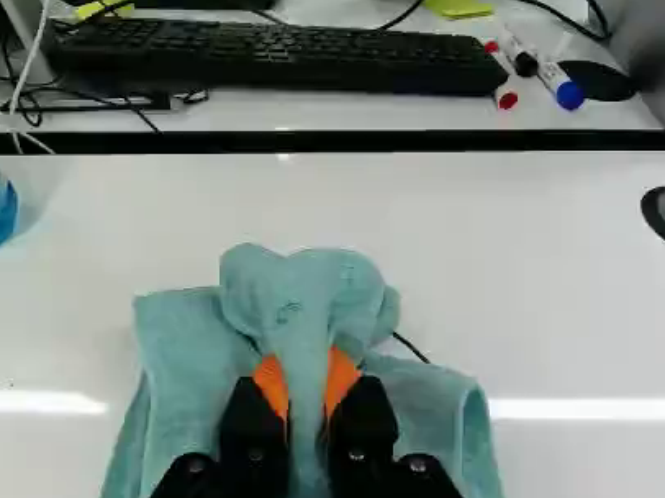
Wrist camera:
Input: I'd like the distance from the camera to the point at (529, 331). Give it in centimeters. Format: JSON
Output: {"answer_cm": 24}
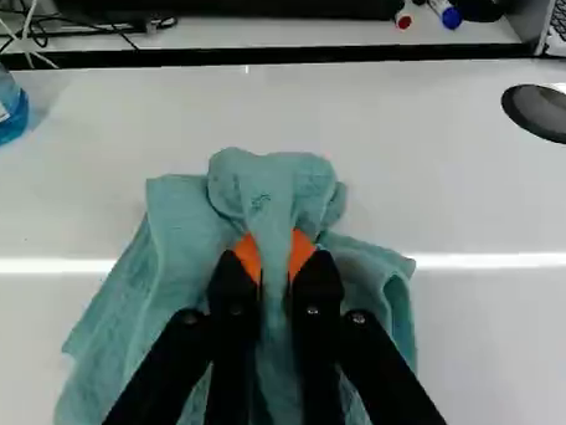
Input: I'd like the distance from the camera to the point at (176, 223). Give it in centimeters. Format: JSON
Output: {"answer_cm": 17}
